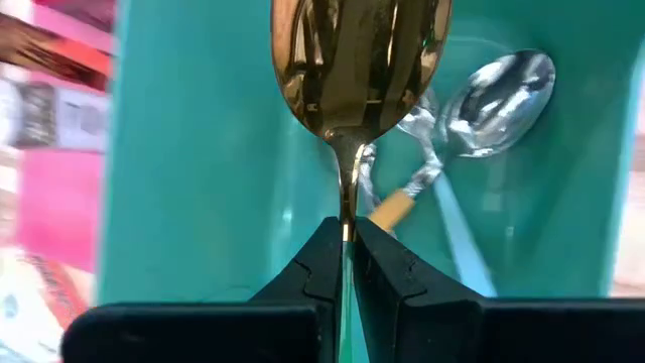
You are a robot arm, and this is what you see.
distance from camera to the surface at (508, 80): 163 mm
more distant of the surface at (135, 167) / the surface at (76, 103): the surface at (76, 103)
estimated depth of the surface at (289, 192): 230 mm
